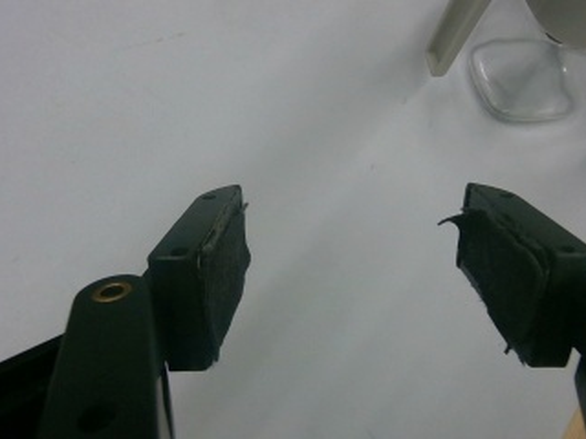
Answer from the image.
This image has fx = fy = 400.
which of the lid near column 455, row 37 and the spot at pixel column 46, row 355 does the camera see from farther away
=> The lid near column 455, row 37.
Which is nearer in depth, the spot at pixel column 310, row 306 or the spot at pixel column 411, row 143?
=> The spot at pixel column 310, row 306.
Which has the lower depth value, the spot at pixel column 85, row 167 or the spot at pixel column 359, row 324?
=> The spot at pixel column 359, row 324.
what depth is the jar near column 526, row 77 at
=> 10.4 inches.
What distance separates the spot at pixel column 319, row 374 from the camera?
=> 7.8 inches.
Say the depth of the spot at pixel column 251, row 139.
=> 9.7 inches.
